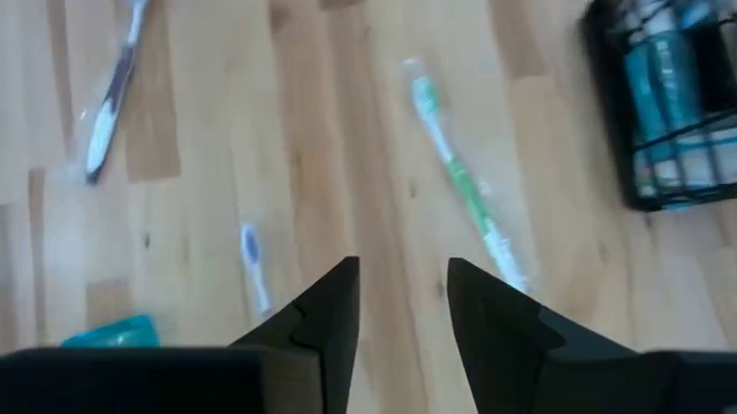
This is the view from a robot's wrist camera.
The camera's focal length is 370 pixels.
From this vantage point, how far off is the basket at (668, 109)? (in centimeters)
23.5cm
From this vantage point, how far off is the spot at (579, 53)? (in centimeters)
28.1cm
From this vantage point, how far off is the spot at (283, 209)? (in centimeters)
29.0cm
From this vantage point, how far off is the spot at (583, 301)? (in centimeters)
26.5cm
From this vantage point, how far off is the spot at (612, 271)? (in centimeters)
26.5cm
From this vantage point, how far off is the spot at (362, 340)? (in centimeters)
27.5cm
